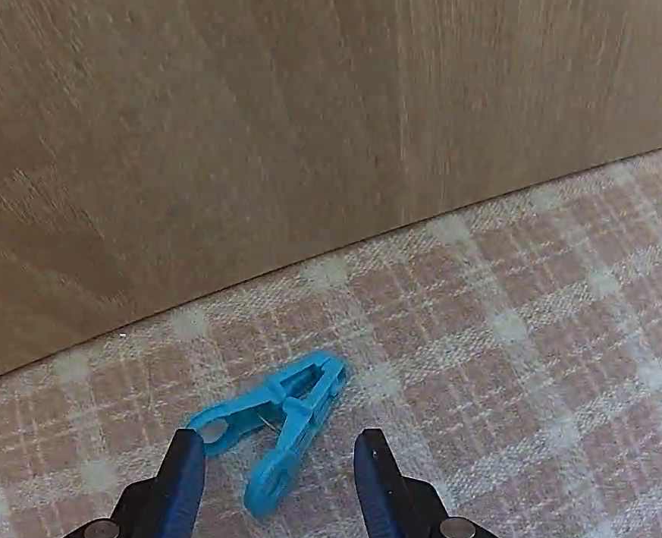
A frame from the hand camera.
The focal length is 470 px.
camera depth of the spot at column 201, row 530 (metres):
0.11
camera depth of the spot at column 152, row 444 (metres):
0.13
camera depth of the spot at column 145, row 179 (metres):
0.11
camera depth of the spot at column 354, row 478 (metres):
0.12
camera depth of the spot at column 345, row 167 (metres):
0.13
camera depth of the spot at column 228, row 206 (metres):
0.12
